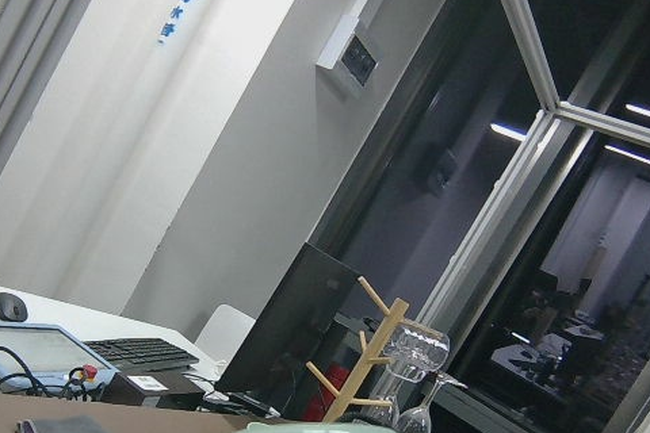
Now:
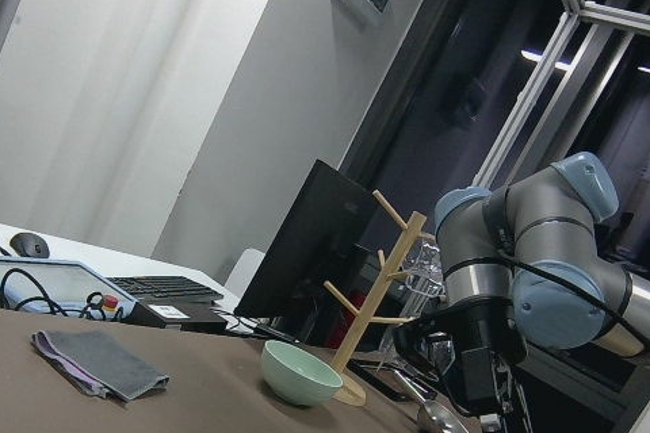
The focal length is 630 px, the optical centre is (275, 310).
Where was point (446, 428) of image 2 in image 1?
out of view
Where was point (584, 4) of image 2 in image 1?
[559, 104]
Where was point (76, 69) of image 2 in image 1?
[60, 121]
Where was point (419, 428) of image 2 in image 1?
out of view
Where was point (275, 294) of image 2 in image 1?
[255, 368]
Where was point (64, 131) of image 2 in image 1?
[44, 180]
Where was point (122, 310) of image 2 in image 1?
[102, 383]
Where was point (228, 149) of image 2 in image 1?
[207, 207]
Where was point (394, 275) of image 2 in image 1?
[375, 360]
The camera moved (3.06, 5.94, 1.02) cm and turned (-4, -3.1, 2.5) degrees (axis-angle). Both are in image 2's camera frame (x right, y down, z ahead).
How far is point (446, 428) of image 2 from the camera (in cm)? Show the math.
Match in image 1: out of view, so can't triangulate
Estimated depth ≈ 109.2 cm
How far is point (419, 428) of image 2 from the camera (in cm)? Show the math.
Match in image 1: out of view, so can't triangulate
Estimated depth ≈ 114.0 cm
